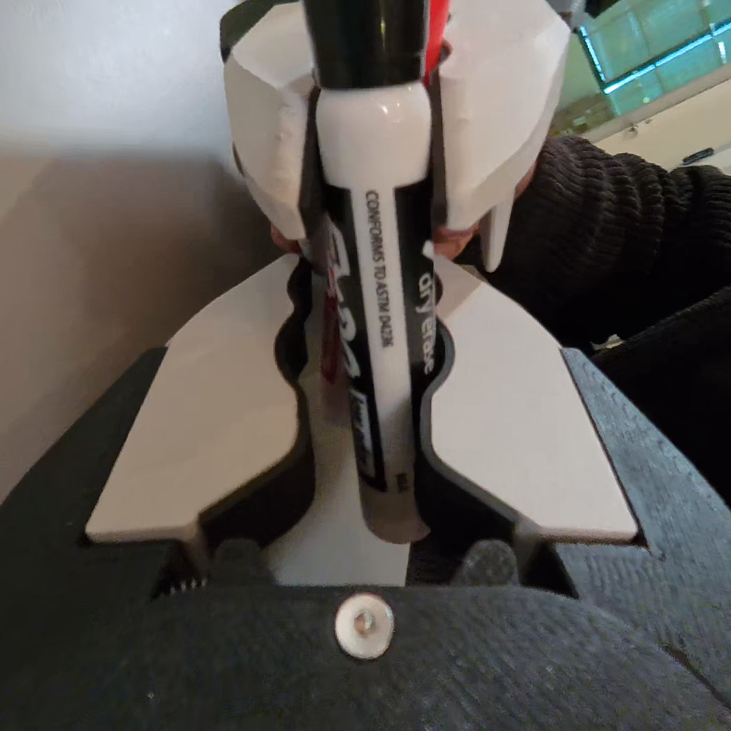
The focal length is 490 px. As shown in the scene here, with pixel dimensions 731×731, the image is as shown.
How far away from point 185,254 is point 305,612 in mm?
132

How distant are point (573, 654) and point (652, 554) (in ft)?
0.06

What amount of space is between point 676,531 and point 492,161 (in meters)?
0.06

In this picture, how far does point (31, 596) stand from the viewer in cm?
6.1

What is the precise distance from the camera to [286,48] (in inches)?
3.57

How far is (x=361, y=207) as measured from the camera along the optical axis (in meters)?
0.07

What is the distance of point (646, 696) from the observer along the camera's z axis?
0.165ft

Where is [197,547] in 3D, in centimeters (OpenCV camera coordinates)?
(-2.2, 2.2, 6.8)

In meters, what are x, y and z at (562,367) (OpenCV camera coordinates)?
(0.036, -0.001, 0.089)

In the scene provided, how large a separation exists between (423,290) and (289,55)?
0.176 feet

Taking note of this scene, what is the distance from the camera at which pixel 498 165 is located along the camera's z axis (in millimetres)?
68

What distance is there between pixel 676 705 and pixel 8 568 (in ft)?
0.24

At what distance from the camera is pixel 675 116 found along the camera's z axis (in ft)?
10.07

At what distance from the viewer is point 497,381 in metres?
0.09

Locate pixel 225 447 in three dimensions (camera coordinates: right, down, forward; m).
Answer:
(-0.021, 0.011, 0.077)

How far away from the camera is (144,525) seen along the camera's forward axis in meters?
0.07

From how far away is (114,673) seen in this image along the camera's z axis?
5.2cm
